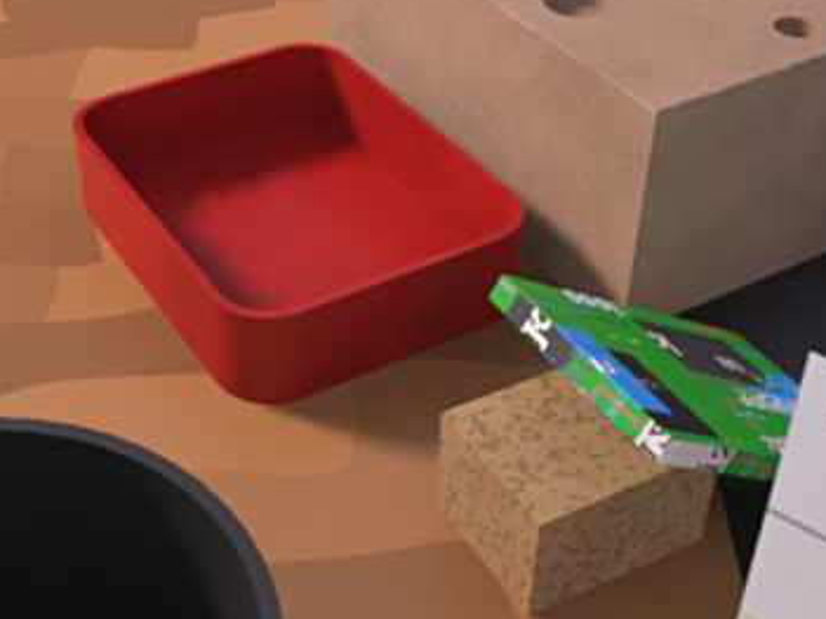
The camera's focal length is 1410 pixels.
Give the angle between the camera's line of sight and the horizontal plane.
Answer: 39°
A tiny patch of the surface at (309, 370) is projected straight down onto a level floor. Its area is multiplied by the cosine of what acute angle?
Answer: 90°
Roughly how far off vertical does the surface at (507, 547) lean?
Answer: 0°
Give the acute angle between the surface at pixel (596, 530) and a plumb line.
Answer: 0°
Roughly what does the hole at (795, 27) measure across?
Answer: 0.013 metres
